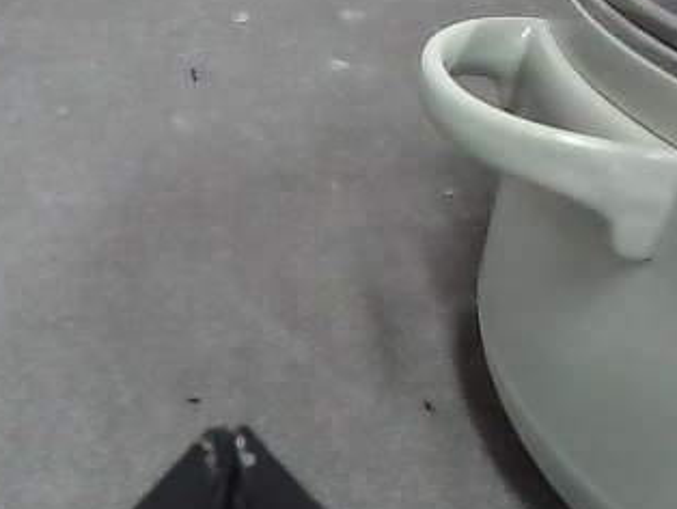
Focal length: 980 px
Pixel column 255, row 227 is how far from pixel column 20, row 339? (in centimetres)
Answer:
roughly 10.8 cm
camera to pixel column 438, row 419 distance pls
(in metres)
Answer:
Looks like 0.305 m.
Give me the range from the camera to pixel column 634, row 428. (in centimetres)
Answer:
I'd estimate 22.3 cm.
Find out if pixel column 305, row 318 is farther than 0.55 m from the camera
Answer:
nope
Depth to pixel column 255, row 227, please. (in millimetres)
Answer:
Pixel column 255, row 227 sits about 390 mm away.
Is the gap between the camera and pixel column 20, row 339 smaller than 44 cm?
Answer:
yep
